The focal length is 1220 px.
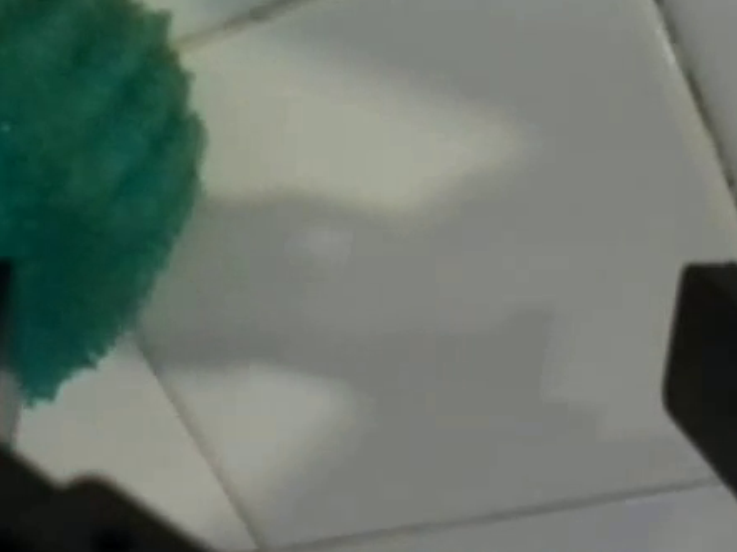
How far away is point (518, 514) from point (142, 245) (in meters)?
0.100

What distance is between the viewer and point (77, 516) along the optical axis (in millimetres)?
93

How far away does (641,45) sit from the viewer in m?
0.193

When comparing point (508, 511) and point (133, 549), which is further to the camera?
point (508, 511)

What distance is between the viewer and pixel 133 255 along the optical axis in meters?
0.186

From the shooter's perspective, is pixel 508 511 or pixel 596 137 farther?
pixel 508 511

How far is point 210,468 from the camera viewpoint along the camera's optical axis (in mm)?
254

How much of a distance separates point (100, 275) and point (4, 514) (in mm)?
91

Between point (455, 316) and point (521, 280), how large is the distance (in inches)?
0.55

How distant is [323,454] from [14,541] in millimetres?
159

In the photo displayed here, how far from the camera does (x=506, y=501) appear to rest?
0.247 m

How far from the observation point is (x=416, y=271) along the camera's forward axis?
22.1cm

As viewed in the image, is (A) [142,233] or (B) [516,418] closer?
(A) [142,233]

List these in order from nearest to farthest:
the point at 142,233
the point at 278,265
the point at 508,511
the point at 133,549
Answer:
the point at 133,549 → the point at 142,233 → the point at 278,265 → the point at 508,511

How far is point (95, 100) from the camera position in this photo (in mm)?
174

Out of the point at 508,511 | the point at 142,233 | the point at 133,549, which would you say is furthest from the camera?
the point at 508,511

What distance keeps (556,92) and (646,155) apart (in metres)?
0.017

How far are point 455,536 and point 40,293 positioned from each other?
0.109 metres

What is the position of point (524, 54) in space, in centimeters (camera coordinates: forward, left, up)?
(19.7, -2.4, 3.5)

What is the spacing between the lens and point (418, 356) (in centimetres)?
23.1

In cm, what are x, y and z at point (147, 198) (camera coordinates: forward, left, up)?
(18.5, 3.4, 1.2)

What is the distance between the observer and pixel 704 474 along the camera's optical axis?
236mm

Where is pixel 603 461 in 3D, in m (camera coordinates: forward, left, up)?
(0.238, -0.041, -0.033)
